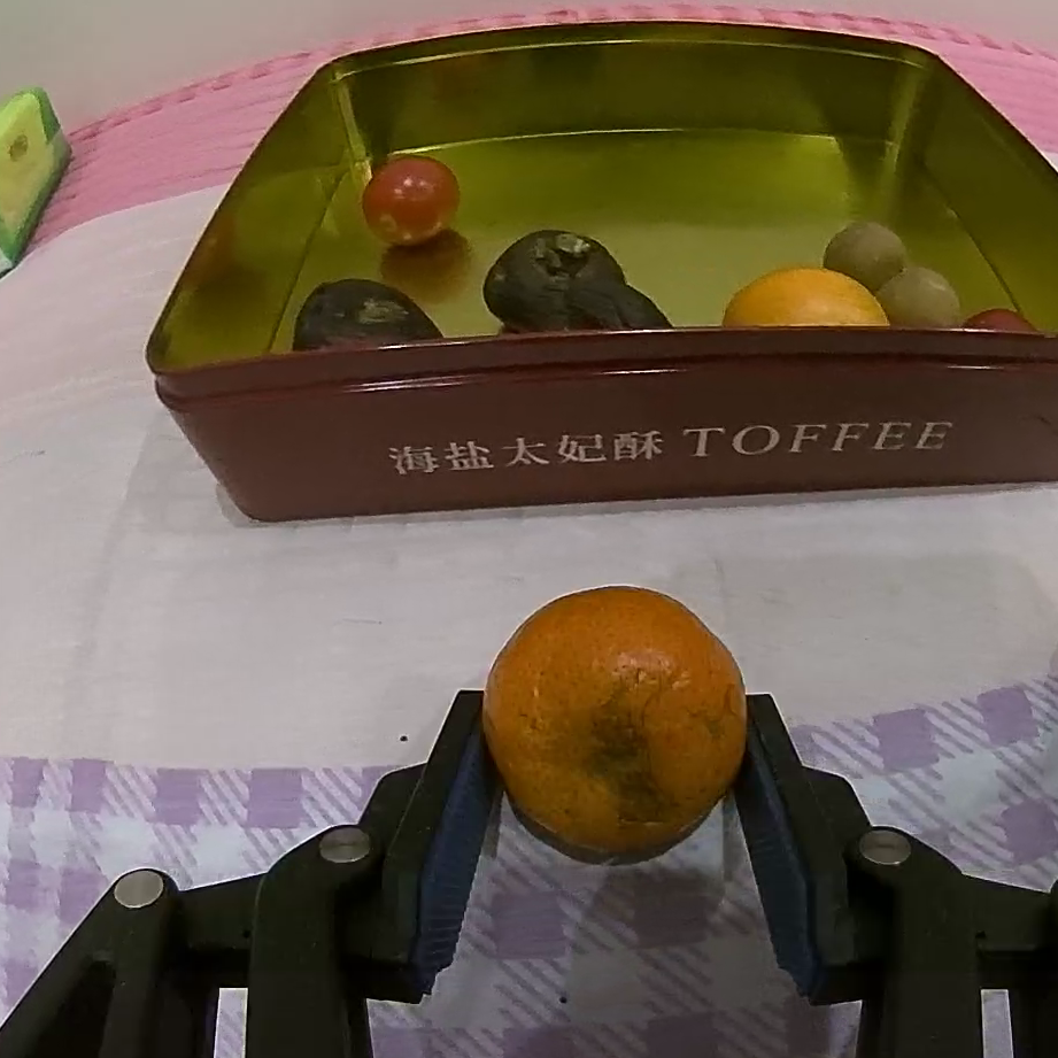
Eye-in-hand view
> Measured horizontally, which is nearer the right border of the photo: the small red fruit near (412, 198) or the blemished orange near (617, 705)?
the blemished orange
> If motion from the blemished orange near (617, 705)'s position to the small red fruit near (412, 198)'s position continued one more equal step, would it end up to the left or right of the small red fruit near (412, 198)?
left
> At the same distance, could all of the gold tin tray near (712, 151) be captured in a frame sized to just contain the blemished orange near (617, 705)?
no
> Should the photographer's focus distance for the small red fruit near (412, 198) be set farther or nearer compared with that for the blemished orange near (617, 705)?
farther
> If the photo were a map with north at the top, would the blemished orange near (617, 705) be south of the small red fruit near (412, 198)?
yes
